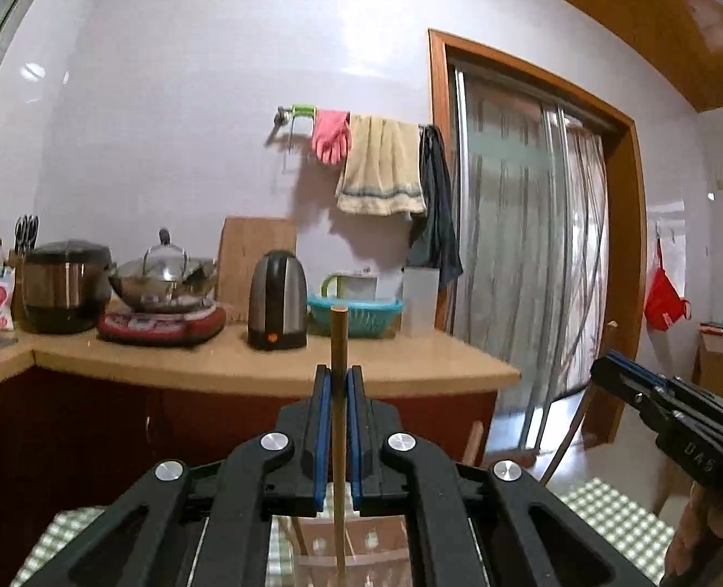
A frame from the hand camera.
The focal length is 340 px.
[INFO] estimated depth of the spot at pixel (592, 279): 175 cm
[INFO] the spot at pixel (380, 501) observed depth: 7 cm
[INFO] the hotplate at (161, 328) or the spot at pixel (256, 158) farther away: the spot at pixel (256, 158)
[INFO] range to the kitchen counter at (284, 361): 70 cm
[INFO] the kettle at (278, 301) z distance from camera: 75 cm
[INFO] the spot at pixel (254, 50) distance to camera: 105 cm
